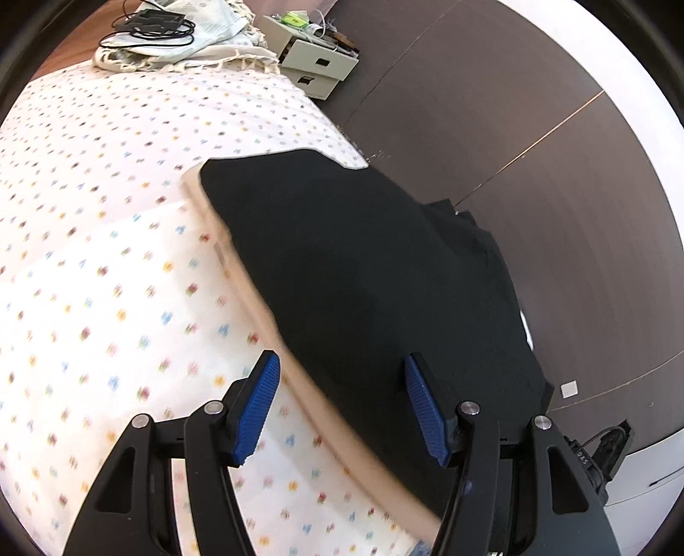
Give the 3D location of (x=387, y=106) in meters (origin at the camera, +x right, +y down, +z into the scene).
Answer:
(0.233, -0.898, 1.058)

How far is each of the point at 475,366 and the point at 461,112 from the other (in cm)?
113.1

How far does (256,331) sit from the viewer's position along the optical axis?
204 millimetres

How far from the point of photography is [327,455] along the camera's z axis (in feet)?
0.603

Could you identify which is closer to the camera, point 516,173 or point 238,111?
point 238,111

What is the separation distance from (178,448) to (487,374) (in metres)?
0.180

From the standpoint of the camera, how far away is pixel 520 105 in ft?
2.149

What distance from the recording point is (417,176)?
3.663 feet

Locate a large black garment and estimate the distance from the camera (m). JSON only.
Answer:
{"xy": [364, 256], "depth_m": 0.150}

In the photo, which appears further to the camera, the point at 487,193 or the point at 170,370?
the point at 487,193

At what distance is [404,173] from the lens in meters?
1.157

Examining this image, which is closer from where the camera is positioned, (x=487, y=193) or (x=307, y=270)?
(x=307, y=270)

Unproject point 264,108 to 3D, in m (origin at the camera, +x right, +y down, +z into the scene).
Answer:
(-0.127, -0.302, 0.353)

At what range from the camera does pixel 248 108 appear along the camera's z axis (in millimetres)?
334

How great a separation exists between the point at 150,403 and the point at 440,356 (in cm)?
20.1

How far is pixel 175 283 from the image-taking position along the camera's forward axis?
0.185 meters

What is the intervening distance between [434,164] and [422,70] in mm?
479

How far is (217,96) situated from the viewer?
310 millimetres

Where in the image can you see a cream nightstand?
[318,64]
